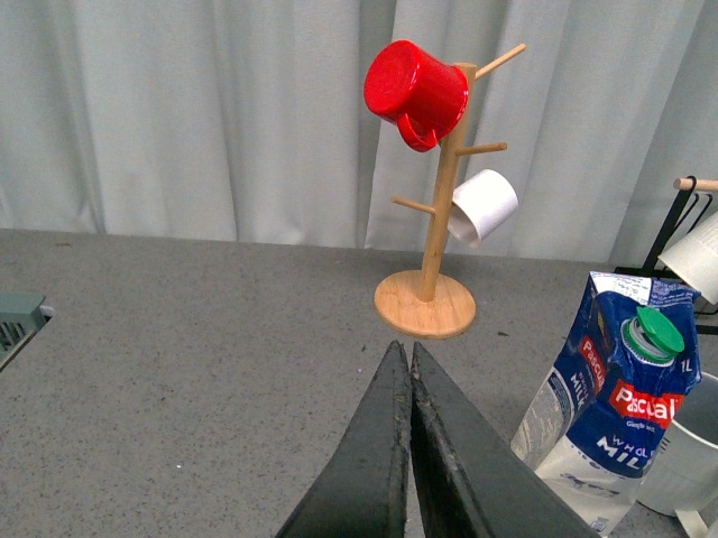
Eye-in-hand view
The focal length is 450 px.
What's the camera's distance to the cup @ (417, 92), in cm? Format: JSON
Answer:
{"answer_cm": 37.1}
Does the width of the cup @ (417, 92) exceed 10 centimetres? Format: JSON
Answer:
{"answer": false}
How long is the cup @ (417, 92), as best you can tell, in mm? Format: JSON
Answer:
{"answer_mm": 94}
